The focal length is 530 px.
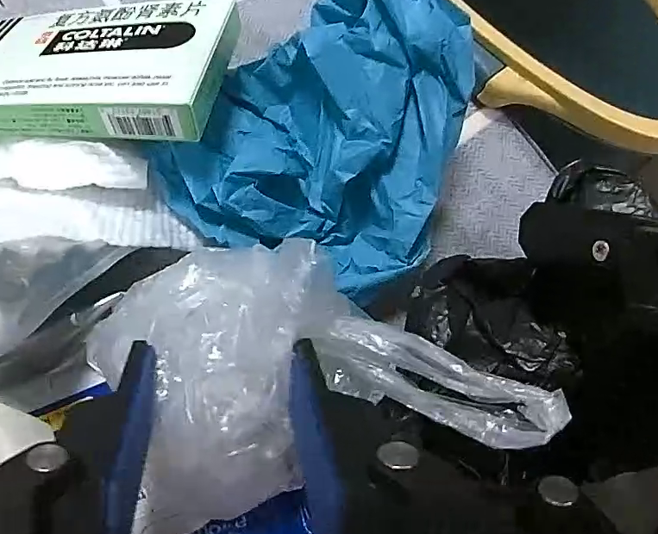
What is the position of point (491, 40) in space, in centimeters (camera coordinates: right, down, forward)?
(8.3, -10.5, 23.1)

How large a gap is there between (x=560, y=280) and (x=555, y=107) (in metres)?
0.135

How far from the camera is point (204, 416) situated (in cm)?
11.9

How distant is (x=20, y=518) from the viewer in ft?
0.187

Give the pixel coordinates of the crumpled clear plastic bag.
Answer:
(225,355)

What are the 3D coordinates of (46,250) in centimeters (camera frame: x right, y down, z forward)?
(-8.3, -0.4, 14.1)

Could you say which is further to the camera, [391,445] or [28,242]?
[28,242]

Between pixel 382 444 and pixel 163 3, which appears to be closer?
pixel 382 444

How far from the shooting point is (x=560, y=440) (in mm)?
129

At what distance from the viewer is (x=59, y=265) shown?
0.455ft

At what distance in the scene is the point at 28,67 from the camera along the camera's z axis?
171 millimetres

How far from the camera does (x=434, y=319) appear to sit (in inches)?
5.82

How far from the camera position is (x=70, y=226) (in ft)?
0.522

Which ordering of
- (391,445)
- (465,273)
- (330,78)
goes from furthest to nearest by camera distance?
(330,78) > (465,273) > (391,445)

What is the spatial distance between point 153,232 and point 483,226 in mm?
139

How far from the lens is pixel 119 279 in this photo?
0.169 metres

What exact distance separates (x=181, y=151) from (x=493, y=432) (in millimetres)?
138

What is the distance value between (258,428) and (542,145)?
21.6 cm
